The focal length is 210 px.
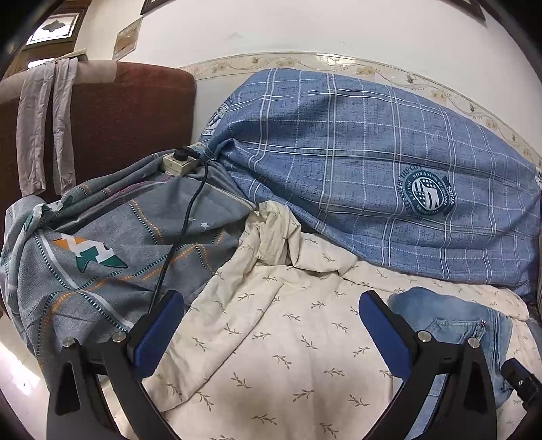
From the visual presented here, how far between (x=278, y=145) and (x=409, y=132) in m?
0.320

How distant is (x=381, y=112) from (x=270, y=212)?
1.186 ft

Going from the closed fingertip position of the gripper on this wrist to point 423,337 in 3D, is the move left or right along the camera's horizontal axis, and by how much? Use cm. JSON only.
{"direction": "right", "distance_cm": 6.3}

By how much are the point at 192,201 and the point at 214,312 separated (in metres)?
0.197

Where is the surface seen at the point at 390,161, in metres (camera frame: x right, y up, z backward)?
(0.270, 0.161, -0.392)

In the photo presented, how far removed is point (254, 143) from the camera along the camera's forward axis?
46.3 centimetres

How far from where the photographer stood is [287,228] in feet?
1.153

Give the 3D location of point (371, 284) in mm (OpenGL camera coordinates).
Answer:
(190, -96, -348)

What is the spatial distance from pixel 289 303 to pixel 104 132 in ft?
2.206

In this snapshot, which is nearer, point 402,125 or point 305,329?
point 305,329

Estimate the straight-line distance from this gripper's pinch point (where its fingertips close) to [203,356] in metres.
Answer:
0.154

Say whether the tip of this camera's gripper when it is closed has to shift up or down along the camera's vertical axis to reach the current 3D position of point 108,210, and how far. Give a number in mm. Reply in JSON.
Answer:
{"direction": "up", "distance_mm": 68}

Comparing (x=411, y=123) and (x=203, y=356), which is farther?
(x=411, y=123)

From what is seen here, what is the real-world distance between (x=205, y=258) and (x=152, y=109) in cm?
63.7

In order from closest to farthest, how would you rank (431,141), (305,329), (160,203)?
(305,329), (160,203), (431,141)

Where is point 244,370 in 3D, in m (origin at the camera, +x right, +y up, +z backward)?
(-0.030, -0.161, -0.203)

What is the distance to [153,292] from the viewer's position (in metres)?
0.215

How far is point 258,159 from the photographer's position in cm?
42.5

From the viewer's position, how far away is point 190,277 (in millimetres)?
269

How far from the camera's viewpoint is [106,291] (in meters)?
0.169

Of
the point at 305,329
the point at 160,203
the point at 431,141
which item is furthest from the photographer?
the point at 431,141

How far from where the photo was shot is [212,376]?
190mm

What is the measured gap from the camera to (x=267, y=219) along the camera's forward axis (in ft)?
1.130

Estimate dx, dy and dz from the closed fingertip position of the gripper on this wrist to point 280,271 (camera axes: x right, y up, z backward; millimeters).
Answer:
(18, -33, -226)

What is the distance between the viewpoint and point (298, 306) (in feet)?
0.985

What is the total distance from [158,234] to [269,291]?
191 millimetres

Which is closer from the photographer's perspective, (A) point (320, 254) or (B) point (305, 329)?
(B) point (305, 329)
